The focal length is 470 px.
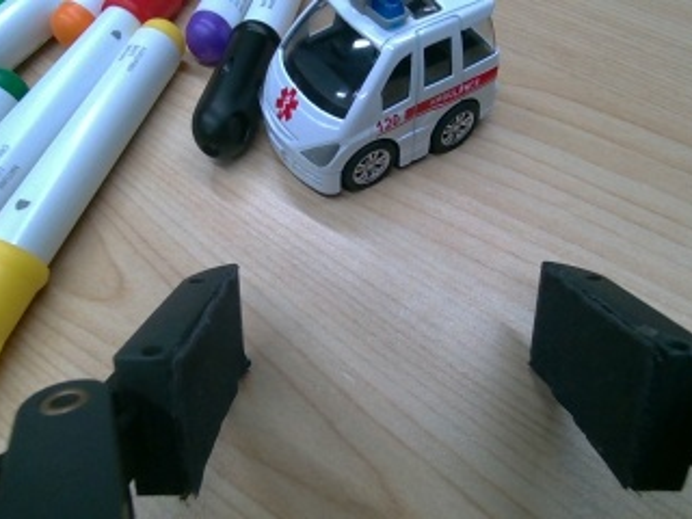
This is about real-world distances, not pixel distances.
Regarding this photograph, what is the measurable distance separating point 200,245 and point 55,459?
0.253 ft

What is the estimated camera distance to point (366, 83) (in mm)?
106

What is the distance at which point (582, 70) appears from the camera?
0.155 meters

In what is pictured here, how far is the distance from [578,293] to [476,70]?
0.070m

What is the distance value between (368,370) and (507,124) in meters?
0.088

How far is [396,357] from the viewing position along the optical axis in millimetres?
107

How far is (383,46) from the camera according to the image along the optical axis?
0.104 meters

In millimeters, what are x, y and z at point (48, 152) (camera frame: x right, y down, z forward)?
(-76, -27, 120)

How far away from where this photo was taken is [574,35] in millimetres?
165

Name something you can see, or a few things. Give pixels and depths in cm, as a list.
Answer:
- small toy ambulance (381,83): 10.6 cm
- black-capped marker (232,91): 12.9 cm

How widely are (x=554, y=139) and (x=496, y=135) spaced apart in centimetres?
1.7

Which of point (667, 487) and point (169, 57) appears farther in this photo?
point (169, 57)

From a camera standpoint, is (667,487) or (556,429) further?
(556,429)

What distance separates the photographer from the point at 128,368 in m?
0.060

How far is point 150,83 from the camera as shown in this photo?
0.139 metres

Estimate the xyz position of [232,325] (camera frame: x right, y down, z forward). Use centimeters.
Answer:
(-2.0, 1.2, 8.4)

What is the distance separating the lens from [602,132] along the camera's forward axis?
0.462 feet

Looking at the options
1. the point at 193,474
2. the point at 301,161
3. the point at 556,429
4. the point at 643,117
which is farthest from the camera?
the point at 643,117
